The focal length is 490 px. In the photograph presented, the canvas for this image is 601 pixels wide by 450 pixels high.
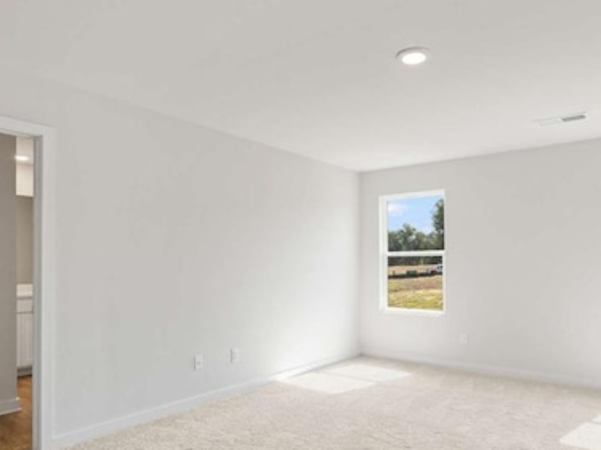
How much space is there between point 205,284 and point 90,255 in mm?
1062

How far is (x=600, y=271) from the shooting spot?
4497mm

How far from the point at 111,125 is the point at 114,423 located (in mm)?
2190

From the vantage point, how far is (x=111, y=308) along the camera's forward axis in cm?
364

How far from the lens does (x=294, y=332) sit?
525cm

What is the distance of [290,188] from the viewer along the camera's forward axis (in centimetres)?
532

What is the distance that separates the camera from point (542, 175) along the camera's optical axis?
16.2ft

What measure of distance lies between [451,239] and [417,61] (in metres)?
3.06

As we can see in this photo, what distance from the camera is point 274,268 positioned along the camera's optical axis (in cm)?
505

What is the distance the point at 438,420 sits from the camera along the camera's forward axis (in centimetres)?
366

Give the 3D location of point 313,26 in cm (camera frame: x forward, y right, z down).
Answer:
(258, 7, -100)

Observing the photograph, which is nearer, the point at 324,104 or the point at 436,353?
the point at 324,104

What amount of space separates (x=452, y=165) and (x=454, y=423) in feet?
10.1

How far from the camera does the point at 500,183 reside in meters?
5.22

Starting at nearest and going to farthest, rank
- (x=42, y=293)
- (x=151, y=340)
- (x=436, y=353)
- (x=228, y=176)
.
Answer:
(x=42, y=293) < (x=151, y=340) < (x=228, y=176) < (x=436, y=353)

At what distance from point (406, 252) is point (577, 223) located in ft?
6.58

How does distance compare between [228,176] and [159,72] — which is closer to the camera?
[159,72]

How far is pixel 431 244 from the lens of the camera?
230 inches

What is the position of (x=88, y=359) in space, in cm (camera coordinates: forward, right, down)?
(348, -148, 96)

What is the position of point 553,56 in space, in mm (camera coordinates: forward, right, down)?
(2836, 1485, -977)

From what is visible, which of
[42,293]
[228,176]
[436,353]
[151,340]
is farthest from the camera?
[436,353]

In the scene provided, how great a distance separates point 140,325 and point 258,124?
76.6 inches
